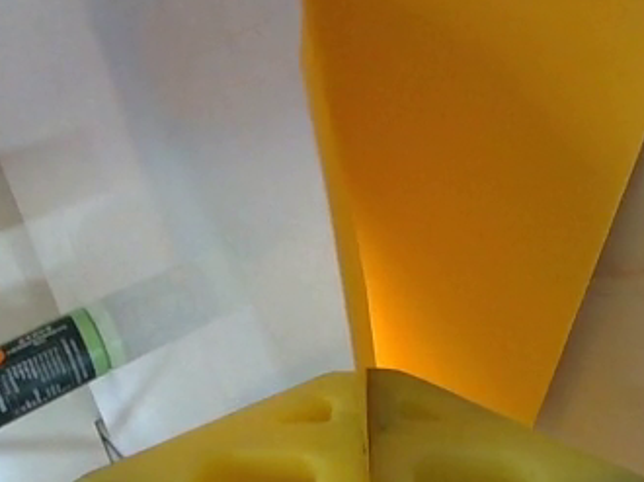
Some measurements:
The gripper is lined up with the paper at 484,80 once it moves 1.6 cm to the right and 3.1 cm up.
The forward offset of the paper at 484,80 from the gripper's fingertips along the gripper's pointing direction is 3.0 cm.
